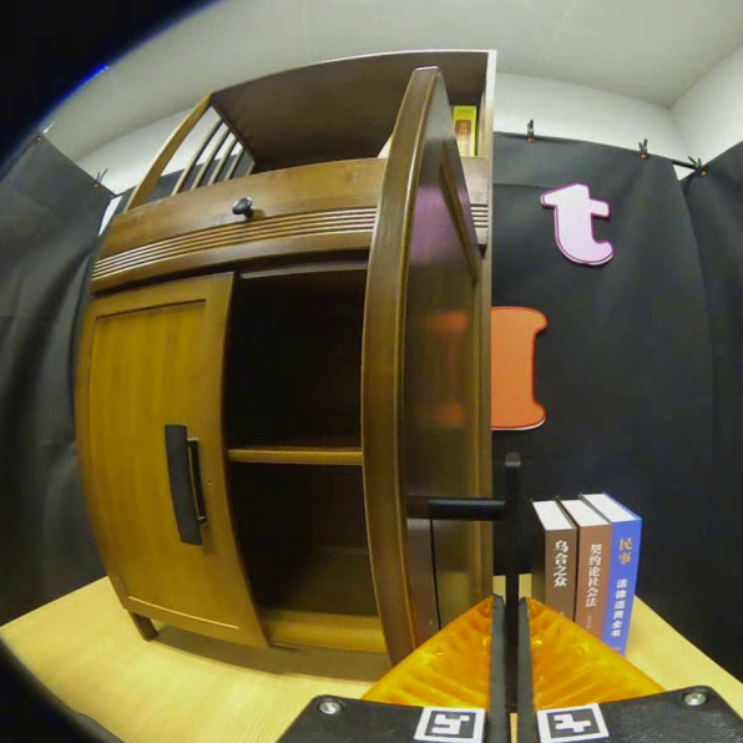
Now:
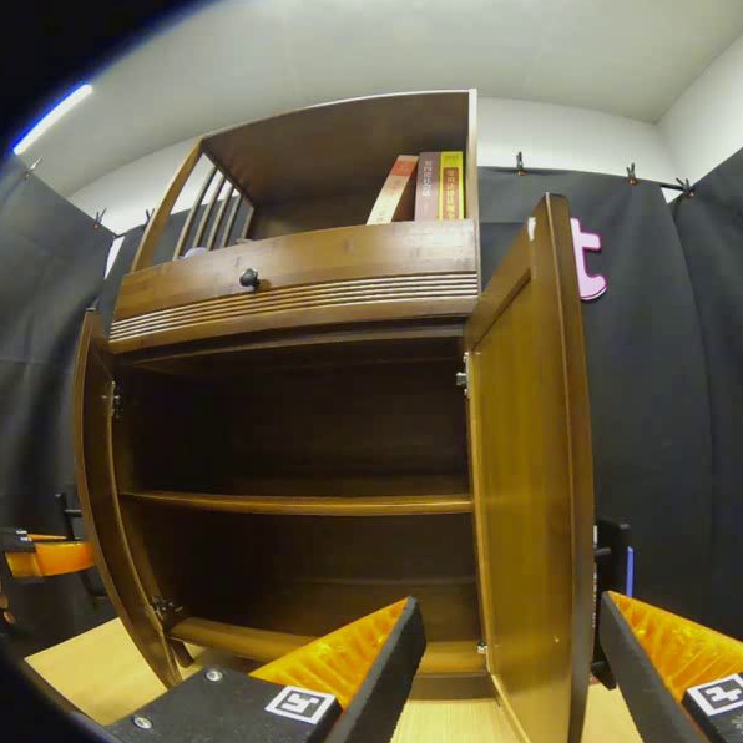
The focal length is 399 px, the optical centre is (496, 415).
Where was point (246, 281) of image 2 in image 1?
[239, 210]
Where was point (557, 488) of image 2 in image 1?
moved
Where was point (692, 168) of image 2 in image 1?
[705, 149]
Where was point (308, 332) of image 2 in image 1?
[300, 263]
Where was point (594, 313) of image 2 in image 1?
[598, 280]
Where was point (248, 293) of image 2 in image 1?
[240, 223]
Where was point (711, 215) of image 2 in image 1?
[723, 192]
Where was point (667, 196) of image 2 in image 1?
[679, 173]
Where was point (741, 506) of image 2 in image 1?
[740, 488]
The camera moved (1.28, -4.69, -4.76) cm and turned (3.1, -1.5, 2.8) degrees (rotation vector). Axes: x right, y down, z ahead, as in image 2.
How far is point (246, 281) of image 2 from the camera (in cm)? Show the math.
Match in image 1: (239, 210)
Lens distortion: too large to triangulate
Depth by eye ≈ 40.7 cm
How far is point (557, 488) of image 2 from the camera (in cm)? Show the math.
Match in image 1: it moved, so can't triangulate
Depth by eye ≈ 17.7 cm
